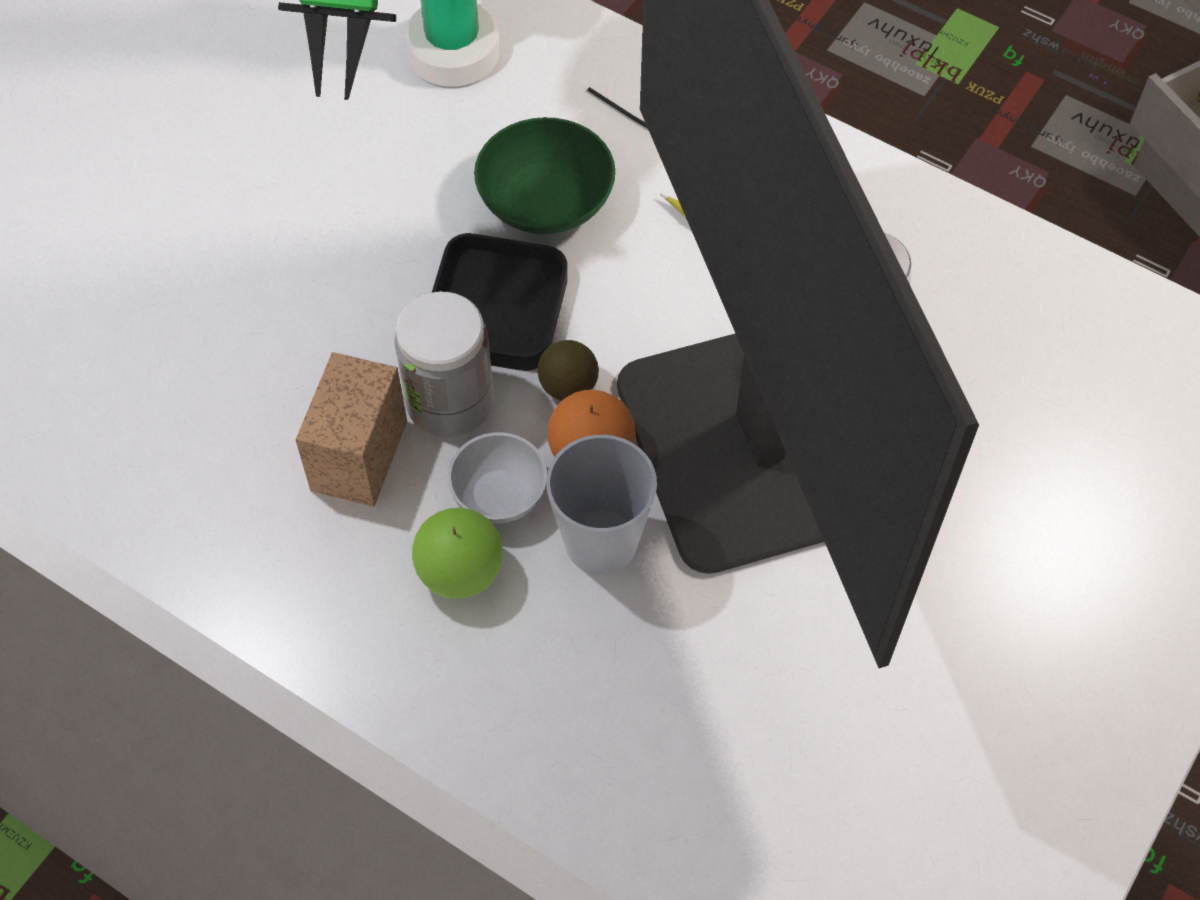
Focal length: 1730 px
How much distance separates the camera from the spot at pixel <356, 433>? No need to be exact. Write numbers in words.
five feet
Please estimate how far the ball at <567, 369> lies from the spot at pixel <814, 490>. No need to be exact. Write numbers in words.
one foot
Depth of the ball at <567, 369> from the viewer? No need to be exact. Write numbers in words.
five feet
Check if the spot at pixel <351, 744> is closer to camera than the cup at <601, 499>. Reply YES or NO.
YES
